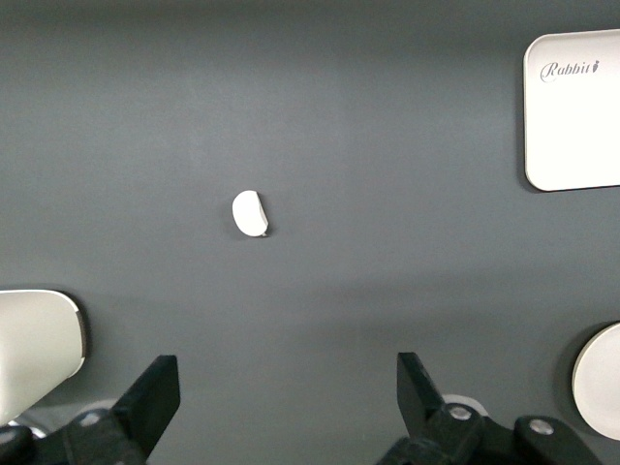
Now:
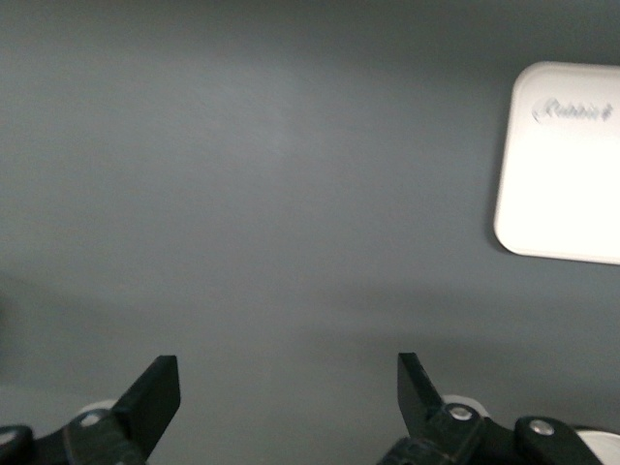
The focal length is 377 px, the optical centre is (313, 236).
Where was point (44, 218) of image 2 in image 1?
[135, 236]
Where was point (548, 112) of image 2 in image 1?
[552, 73]
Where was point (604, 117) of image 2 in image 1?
[594, 70]
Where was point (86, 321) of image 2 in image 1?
[189, 322]
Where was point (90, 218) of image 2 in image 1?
[180, 228]
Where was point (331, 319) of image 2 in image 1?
[407, 274]
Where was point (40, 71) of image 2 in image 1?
[114, 103]
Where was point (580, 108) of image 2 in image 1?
[575, 65]
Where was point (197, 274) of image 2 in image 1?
[285, 259]
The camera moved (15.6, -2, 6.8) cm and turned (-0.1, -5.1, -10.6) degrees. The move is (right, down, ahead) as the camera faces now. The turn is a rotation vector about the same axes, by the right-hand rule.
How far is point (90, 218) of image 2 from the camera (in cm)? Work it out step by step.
In image 1: (180, 228)
Lens distortion: small
With the camera's turn undone = (180, 228) rotated by (0.1, 5.1, 10.6) degrees = (220, 207)
Disparity in x = 220 - 90 = 130 px
Pixels from centre = 220 - 313 = -93 px
Depth = (focal length * move right - pixels from centre * move ahead) / disparity = (377 * 15.6 - (-93) * 6.8) / 130 = (5881.2 - (-632.4)) / 130 = 6513.6 / 130 = 50.1 cm
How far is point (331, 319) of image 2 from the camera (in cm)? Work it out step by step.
In image 1: (407, 274)
Lens distortion: small
With the camera's turn undone = (407, 274) rotated by (0.1, 5.1, 10.6) degrees = (434, 295)
Disparity in x = 434 - 331 = 103 px
Pixels from centre = 434 - 313 = 121 px
Depth = (focal length * move right - pixels from centre * move ahead) / disparity = (377 * 15.6 - 121 * 6.8) / 103 = (5881.2 - 822.8) / 103 = 5058.4 / 103 = 49.1 cm
